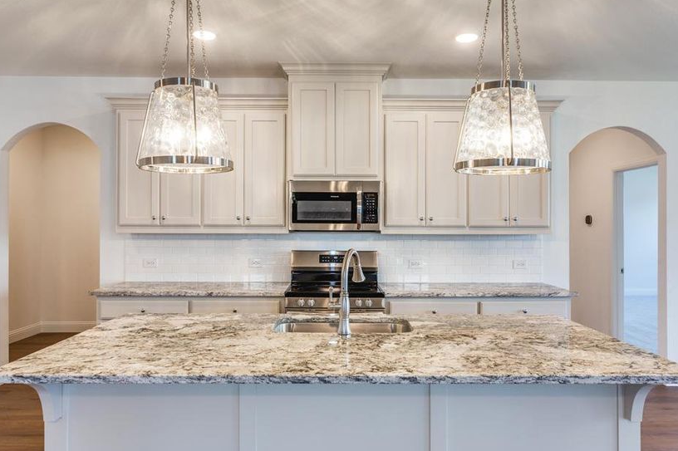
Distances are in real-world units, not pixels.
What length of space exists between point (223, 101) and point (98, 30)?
1051mm

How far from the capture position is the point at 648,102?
4.29 meters

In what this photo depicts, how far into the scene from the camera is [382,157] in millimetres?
3994

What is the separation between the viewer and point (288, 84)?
387cm

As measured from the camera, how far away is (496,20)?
2997 mm

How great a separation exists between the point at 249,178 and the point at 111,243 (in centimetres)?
141

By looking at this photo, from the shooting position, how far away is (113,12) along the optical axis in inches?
114

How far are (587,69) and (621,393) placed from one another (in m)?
3.05

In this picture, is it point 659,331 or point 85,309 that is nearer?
point 659,331

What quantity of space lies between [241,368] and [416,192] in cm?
273

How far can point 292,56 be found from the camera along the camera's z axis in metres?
3.64

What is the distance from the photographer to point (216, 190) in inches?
157

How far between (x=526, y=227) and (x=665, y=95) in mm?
1843

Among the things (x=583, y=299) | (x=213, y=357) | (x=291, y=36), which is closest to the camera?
(x=213, y=357)

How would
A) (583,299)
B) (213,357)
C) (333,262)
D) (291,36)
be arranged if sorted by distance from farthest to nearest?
(583,299), (333,262), (291,36), (213,357)

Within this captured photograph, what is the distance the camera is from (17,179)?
5.56 meters

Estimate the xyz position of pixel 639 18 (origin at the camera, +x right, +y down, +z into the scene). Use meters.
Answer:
(1.87, -1.29, 2.95)

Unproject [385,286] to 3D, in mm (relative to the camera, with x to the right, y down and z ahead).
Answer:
(386, 514, 4006)

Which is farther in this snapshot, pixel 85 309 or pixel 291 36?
pixel 85 309

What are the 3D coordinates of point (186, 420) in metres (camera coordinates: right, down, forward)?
(-0.56, 0.72, 1.77)

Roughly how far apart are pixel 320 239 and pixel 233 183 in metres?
0.91

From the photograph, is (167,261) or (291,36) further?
(167,261)

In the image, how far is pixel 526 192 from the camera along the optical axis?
3.99m
